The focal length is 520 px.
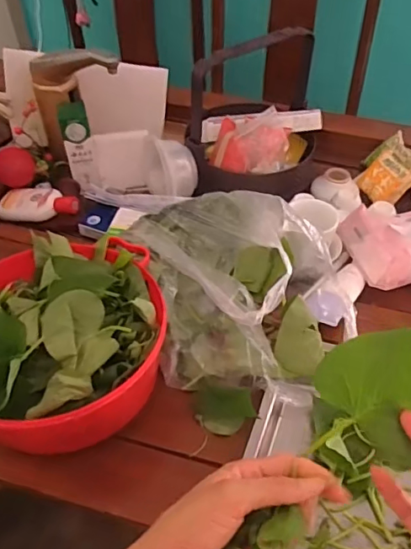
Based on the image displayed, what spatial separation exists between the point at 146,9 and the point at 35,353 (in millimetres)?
1304

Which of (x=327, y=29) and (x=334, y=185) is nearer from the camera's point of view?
(x=334, y=185)

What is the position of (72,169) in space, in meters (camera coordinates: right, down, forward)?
(-0.206, -0.163, 0.838)

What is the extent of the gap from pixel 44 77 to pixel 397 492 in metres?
0.724

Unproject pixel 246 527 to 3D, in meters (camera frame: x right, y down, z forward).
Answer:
(0.027, 0.166, 0.332)

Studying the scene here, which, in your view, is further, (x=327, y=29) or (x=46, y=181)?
(x=327, y=29)

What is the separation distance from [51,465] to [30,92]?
0.585 metres

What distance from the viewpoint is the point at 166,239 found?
1.972 ft

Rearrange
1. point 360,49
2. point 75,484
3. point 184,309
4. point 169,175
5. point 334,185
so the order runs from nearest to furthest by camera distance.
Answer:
point 75,484 < point 184,309 < point 169,175 < point 334,185 < point 360,49

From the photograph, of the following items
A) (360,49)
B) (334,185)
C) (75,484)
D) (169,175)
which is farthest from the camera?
(360,49)

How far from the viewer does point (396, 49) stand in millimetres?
1564

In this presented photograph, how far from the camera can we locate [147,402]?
540mm

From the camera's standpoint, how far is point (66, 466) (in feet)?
1.657

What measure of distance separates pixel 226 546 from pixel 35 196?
1.996 ft

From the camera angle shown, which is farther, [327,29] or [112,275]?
[327,29]

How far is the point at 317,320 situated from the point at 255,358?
84 mm

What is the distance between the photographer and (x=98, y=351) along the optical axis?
476mm

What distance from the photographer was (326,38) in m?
1.328

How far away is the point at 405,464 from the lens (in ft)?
1.075

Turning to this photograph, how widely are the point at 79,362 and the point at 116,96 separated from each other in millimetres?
536

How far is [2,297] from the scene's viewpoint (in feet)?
1.647

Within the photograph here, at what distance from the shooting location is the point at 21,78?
833 mm

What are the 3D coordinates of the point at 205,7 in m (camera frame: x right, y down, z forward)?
(0.004, -0.715, 1.421)
